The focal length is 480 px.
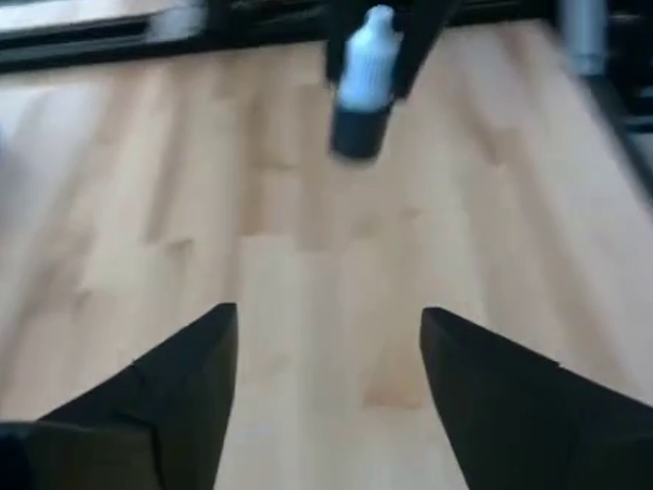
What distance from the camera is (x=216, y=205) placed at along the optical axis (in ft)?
1.362

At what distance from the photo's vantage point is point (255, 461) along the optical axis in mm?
289

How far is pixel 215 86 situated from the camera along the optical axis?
0.519 m

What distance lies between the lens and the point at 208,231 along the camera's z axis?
1.304ft

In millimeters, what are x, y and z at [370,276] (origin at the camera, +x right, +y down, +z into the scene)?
(32, 23, 363)

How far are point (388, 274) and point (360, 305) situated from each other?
0.111 ft

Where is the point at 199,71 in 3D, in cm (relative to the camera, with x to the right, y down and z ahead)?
(-14.6, -19.8, 53.6)

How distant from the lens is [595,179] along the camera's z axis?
0.405 m

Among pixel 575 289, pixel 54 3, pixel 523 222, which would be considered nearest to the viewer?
pixel 575 289

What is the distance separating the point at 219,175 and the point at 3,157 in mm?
244

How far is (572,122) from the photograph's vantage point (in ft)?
1.470

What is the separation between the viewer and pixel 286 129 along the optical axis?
469 millimetres

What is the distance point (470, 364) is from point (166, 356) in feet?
0.170

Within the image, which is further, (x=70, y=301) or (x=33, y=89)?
(x=33, y=89)

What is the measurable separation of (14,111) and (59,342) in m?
0.328

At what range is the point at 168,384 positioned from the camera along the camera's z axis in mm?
67

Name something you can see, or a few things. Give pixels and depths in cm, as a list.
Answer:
- bottle (362, 73): 13.1 cm

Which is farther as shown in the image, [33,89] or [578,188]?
[33,89]
